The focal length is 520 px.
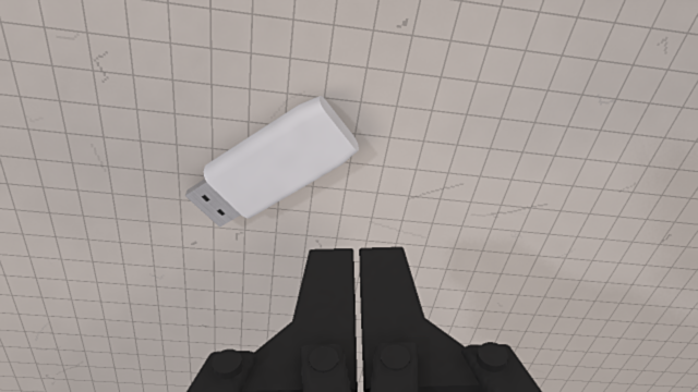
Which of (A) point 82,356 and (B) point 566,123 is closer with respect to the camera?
(B) point 566,123

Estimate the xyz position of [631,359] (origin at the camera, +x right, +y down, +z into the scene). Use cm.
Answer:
(11.2, 6.5, 20.6)

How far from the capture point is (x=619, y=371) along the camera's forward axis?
21.1 centimetres

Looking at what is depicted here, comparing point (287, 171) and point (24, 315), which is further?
point (24, 315)

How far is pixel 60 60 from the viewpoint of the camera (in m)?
0.12

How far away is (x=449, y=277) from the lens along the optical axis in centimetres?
17.5

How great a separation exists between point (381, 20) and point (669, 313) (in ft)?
0.51

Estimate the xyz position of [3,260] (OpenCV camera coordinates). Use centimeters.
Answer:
(-10.8, 2.0, 16.3)

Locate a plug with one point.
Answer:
(273, 162)

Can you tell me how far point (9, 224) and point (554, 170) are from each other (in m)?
0.16

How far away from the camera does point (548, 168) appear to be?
0.488 ft

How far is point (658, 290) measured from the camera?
182 millimetres

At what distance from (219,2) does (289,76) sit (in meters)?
0.02

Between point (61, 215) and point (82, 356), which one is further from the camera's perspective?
point (82, 356)

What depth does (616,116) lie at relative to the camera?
0.14 meters

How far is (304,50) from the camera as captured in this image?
0.412 feet

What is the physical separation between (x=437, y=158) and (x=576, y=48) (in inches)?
1.73

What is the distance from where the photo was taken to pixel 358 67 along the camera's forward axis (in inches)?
5.07
